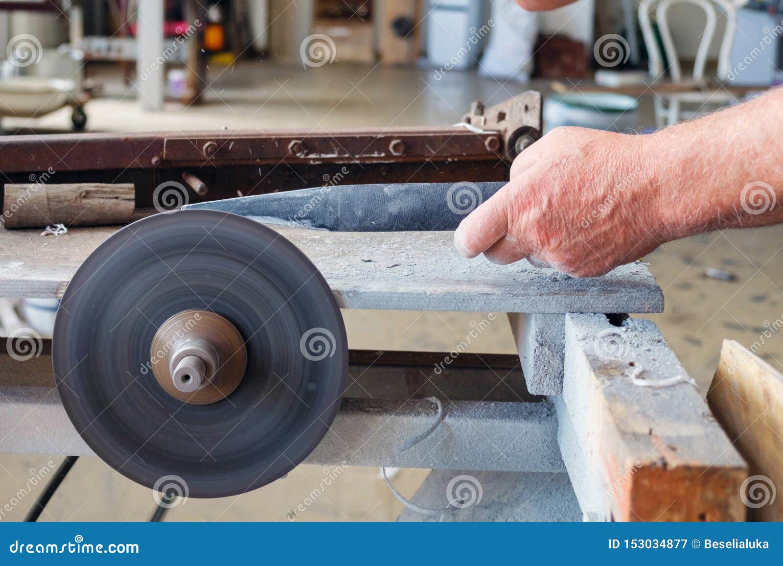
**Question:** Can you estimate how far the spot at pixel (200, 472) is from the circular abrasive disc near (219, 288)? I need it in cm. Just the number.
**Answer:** 12.0

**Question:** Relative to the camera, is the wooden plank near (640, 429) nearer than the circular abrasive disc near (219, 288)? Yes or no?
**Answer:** yes

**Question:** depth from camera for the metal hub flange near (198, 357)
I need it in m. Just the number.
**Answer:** 0.700

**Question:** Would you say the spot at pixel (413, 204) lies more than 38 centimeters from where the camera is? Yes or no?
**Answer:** yes

